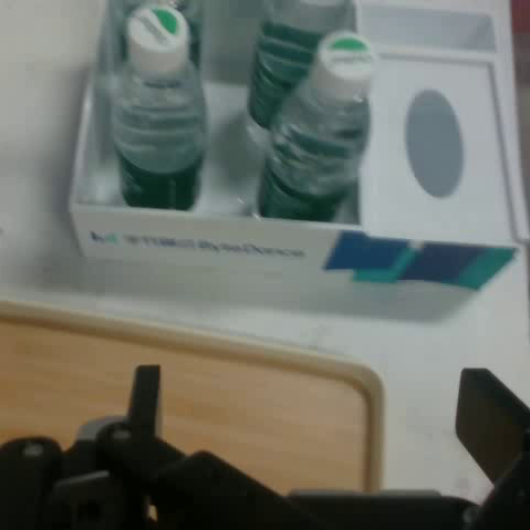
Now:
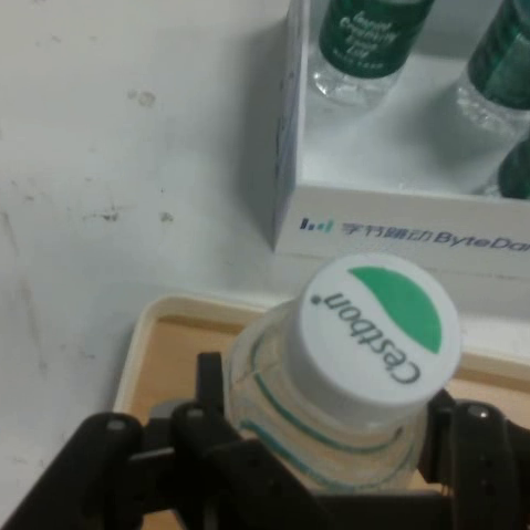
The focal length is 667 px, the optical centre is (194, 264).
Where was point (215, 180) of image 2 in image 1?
[40, 198]
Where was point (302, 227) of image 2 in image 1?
[94, 239]
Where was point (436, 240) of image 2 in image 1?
[200, 246]
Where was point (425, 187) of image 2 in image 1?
[214, 199]
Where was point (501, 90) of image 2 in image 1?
[265, 119]
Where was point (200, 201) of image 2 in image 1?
[26, 216]
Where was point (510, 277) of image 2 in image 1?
[273, 272]
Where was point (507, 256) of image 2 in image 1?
[261, 257]
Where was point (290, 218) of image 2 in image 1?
[81, 233]
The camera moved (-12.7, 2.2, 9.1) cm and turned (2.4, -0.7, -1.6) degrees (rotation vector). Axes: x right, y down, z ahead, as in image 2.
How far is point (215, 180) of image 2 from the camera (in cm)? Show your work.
Match in image 1: (40, 198)
Lens distortion: small
Corrected for the turn = (40, 198) rotated by (-2.4, 0.7, 1.6) degrees = (51, 222)
Disparity in x = 51 - 215 = -164 px
Pixels from centre = 51 - 194 = -143 px
Depth = (focal length * move right - pixels from centre * move ahead) / disparity = (667 * (-12.7) - (-143) * 9.1) / (-164) = (-8470.9 - (-1301.3)) / (-164) = -7169.6 / (-164) = 43.7 cm
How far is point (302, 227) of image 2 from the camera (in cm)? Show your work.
Match in image 1: (94, 239)
Lens distortion: small
Corrected for the turn = (94, 239) rotated by (-2.4, 0.7, 1.6) degrees = (103, 264)
Disparity in x = 103 - 302 = -199 px
Pixels from centre = 103 - 194 = -91 px
Depth = (focal length * move right - pixels from centre * move ahead) / disparity = (667 * (-12.7) - (-91) * 9.1) / (-199) = (-8470.9 - (-828.1)) / (-199) = -7642.8 / (-199) = 38.4 cm
